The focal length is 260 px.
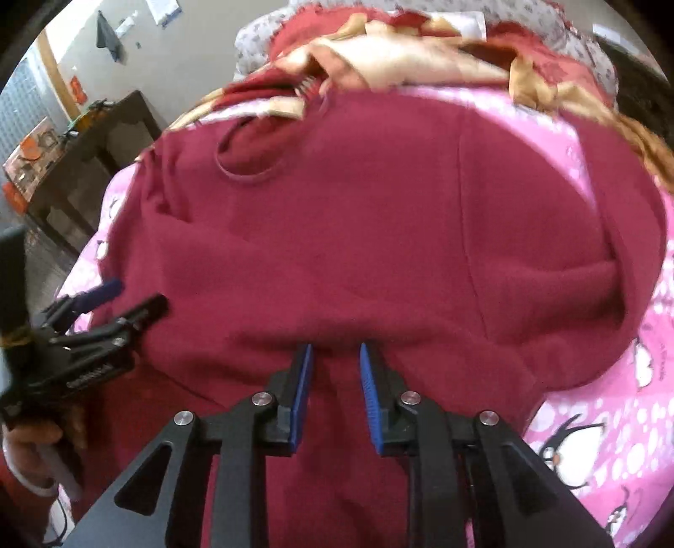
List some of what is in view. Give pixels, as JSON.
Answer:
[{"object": "sleeve", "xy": [590, 274]}]

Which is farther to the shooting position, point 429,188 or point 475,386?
point 429,188

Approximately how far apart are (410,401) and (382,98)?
0.635 ft

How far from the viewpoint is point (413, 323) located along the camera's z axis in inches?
4.47

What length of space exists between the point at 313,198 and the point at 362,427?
128mm

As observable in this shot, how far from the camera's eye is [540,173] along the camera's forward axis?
107 mm

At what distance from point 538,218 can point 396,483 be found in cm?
14.8

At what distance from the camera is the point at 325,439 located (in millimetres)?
101

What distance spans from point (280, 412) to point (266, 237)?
0.355 feet

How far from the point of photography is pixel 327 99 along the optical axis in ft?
0.56

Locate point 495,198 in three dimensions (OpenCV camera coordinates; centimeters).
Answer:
(8.4, -4.5, 11.5)

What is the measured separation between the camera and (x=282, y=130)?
17.6cm

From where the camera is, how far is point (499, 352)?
9.6 cm

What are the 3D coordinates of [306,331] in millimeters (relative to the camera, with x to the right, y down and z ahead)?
(-15, 23, 122)

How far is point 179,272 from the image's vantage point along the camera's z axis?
0.16 m

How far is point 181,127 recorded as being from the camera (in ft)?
0.88

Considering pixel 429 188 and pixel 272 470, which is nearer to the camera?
pixel 272 470

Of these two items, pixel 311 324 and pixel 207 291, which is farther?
pixel 207 291
